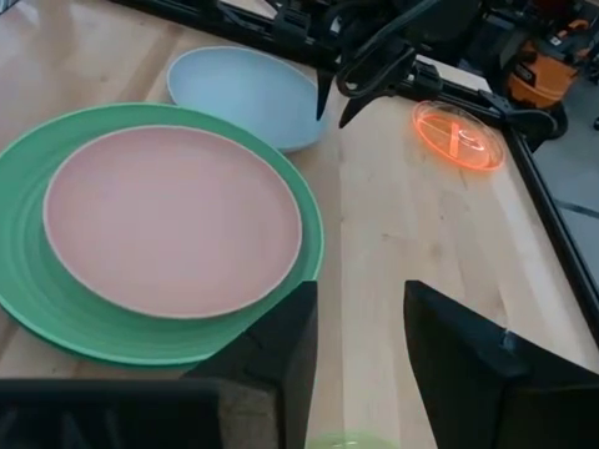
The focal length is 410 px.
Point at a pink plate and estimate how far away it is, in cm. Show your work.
Pixel: (172, 218)
Edges: (44, 222), (300, 222)
Span in the image = 300 - 44 = 256 px
Actual span ≈ 18.3 cm
Depth = focal length × actual span / span in the image = 410 × 18.3 / 256 = 29.3 cm
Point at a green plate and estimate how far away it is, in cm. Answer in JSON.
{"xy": [116, 336], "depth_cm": 23.9}
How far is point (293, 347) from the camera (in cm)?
6.8
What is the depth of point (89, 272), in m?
0.256
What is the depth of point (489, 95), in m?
0.719
